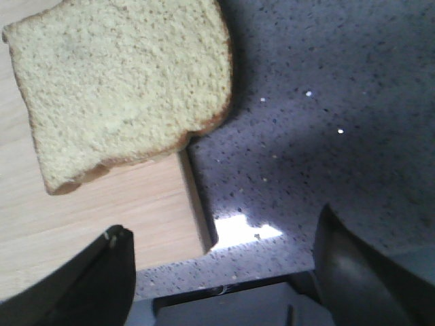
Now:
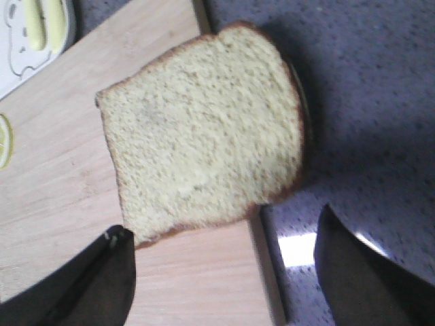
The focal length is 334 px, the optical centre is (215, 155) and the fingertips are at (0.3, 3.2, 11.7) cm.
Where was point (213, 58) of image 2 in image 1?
out of view
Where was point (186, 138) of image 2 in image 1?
[115, 72]
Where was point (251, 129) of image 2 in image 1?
[184, 61]
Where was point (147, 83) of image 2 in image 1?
[69, 16]
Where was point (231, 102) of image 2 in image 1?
[164, 36]
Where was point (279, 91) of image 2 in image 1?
[211, 26]
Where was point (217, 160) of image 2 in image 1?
[149, 92]
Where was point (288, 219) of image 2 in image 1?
[213, 154]
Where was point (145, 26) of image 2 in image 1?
out of view
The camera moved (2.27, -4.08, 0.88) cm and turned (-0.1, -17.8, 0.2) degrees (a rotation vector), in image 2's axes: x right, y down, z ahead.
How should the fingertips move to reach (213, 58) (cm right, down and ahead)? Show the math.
Same point in image 1: out of view, so can't triangulate
Depth ≈ 19.6 cm
Right of the camera = (x − centre x) × depth ÷ focal length = (213 − 215) × 19.6 ÷ 334 = -0.1 cm
Down from the camera = (y − centre y) × depth ÷ focal length = (58 − 155) × 19.6 ÷ 334 = -5.7 cm
Offset = (right, down, depth) − fingertips = (-0.1, -5.7, 19.6) − (0.3, 3.2, 11.7) = (-0.4, -8.9, 7.9) cm
Between the fingers? no
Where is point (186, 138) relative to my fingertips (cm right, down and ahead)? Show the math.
Same point in image 1: (115, 72)
Lens distortion: small
With the camera's turn undone = (115, 72) rotated by (0.1, 17.8, -0.2) degrees = (221, 75)
Disparity in y = 75 − 138 = -63 px
Pixels from centre = 75 − 155 = -80 px
Depth = (focal length × move down − pixels from centre × move ahead) ÷ disparity = (334 × (-4.08) − (-80) × 0.88) ÷ (-63) = (-1362.72 − (-70.4)) ÷ (-63) = -1292.32 ÷ (-63) = 20.5 cm
Right of the camera = (x − centre x) × depth ÷ focal length = (186 − 215) × 20.5 ÷ 334 = -1.8 cm
Down from the camera = (y − centre y) × depth ÷ focal length = (138 − 155) × 20.5 ÷ 334 = -1.0 cm
Offset = (right, down, depth) − fingertips = (-1.8, -1.0, 20.5) − (0.3, 3.2, 11.7) = (-2.1, -4.2, 8.8) cm
Between the fingers? no
